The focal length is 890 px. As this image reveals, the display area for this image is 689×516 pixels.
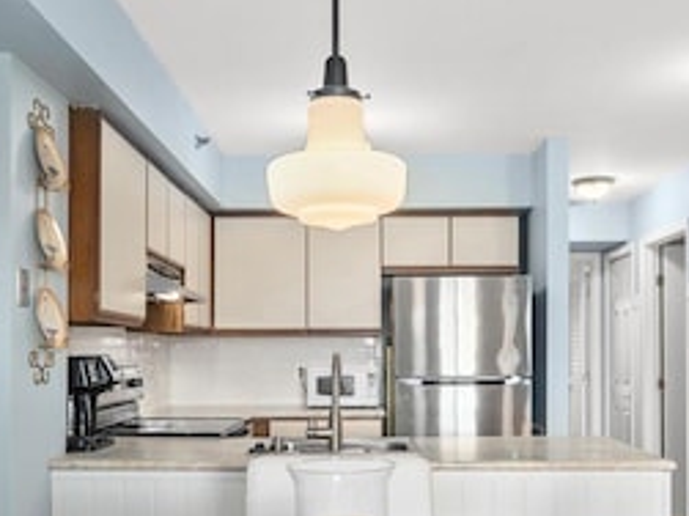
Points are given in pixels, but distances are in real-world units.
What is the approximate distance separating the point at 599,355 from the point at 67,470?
213 inches

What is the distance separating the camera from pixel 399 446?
3.08 m

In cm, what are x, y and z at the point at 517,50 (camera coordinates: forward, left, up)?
(354, -67, 78)

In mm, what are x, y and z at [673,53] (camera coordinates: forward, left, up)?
(3572, -1286, 781)

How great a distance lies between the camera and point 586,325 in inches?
294

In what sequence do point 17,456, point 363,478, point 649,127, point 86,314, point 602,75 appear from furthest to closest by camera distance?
point 649,127
point 602,75
point 86,314
point 17,456
point 363,478

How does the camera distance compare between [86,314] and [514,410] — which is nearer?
[86,314]

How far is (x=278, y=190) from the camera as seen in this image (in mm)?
1799

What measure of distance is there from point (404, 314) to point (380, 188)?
327 centimetres

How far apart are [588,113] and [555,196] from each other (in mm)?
565

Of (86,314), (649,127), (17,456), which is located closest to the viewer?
(17,456)

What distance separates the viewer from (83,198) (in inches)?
125

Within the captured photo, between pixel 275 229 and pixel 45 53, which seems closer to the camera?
pixel 45 53

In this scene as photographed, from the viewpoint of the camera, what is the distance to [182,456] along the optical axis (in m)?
2.91

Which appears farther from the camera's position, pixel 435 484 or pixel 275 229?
pixel 275 229

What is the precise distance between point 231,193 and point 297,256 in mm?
534

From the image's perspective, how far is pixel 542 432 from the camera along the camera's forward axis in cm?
483

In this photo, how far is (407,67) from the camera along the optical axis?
3711 mm

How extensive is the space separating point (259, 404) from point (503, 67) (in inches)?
108

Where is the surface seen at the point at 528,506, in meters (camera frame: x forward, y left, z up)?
(2.77, -0.59, -0.80)

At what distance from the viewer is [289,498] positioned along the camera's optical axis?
2.02 metres

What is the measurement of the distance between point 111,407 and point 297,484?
275 cm

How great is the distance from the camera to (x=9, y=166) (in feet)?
8.68
